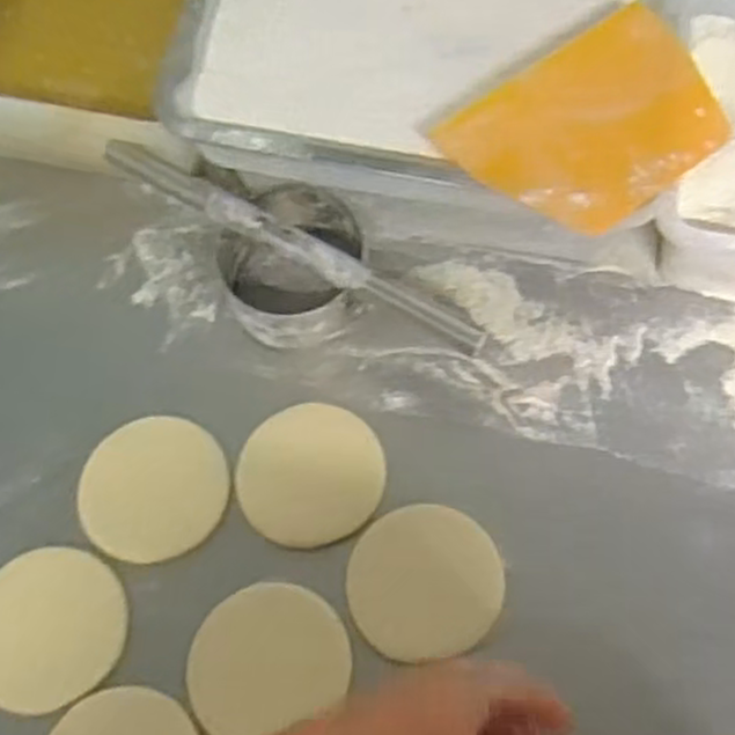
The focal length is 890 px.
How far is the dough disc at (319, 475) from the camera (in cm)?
62.5
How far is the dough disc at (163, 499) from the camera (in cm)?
61.9
